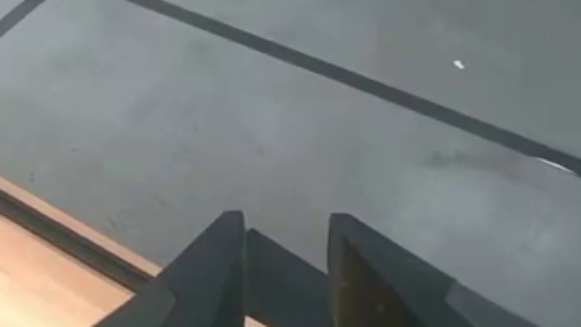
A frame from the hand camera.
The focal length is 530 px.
> Is the point at (x=194, y=254) more than 5 cm from where the picture was taken?
Yes.
> Which has the lower depth value, the point at (x=184, y=244) or the point at (x=565, y=49)? Answer in a sentence.
Looking at the point at (x=184, y=244) and the point at (x=565, y=49), what sits nearer the lens is the point at (x=184, y=244).
> I need to know: is the point at (x=21, y=78) nearer the camera than the point at (x=578, y=314) is?
No.
> Distance from the point at (x=108, y=103) to the point at (x=21, y=78)? Answer in a sentence.
The straight-line distance between the point at (x=21, y=78) and the point at (x=108, y=103) is 35 cm.
> Estimate depth: the point at (x=108, y=103). Answer in a sentence.
Along the camera's viewing axis, the point at (x=108, y=103) is 184 cm out.
> Calculate the distance from the point at (x=578, y=314) to the point at (x=565, y=49). Answer in a sentence.
The distance of the point at (x=578, y=314) from the point at (x=565, y=49) is about 118 cm.
